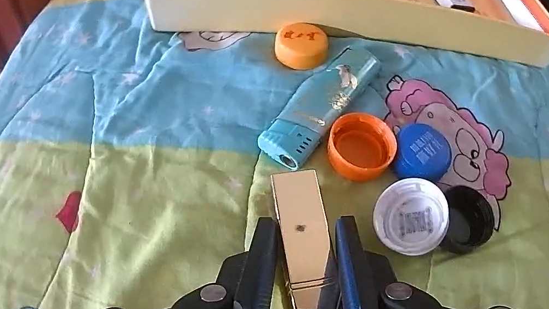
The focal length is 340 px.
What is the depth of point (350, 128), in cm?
15.9
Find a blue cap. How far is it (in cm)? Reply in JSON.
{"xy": [422, 150], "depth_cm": 14.8}
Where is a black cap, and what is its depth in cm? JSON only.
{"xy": [470, 217], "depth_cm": 13.6}
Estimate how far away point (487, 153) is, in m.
0.167
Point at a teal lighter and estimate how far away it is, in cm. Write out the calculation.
Pixel: (321, 109)
Opposite edges: (300, 85), (338, 117)
Apparent size = sqrt((338 - 300)**2 + (117 - 85)**2) = 50 px
Real size ~ 2.5 cm
Depth = focal length * real size / apparent size = 340 * 2.5 / 50 = 17.0 cm
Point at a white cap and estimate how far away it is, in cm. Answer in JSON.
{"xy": [411, 215], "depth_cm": 12.7}
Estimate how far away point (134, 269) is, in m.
0.115
